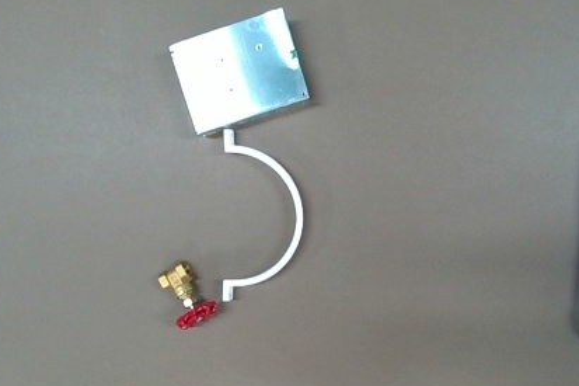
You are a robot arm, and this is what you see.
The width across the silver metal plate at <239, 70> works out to 12.9 cm.
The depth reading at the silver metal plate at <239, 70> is 58.5 cm.
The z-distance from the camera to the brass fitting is 63.8 cm.
